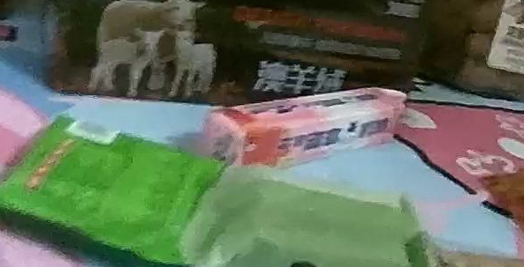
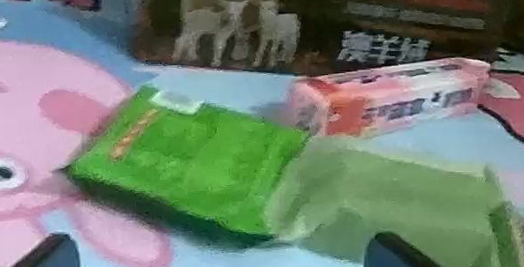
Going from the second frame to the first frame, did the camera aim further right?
Yes

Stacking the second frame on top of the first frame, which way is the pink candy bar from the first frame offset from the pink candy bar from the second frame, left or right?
Left

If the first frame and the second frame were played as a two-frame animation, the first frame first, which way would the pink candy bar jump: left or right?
Right

